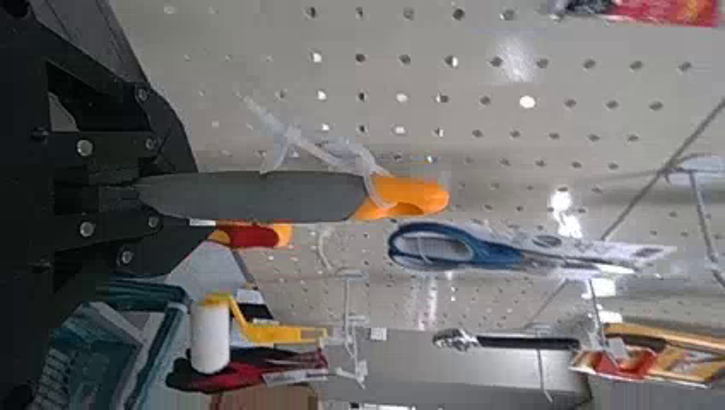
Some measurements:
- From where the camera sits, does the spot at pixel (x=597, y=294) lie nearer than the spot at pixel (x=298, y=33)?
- no
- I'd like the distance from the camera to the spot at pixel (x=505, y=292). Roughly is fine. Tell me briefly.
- Looks like 0.48 metres.
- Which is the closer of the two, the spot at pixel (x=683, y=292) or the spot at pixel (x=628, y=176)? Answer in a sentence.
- The closer one is the spot at pixel (x=628, y=176).
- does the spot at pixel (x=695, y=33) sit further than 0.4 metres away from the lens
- no
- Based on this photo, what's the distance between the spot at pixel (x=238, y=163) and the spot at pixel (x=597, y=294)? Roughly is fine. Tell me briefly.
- Straight line: 0.46 metres.
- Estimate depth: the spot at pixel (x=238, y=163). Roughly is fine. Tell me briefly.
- 0.33 metres.
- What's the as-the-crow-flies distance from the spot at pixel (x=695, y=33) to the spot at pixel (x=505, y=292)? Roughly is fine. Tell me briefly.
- Approximately 0.34 metres.
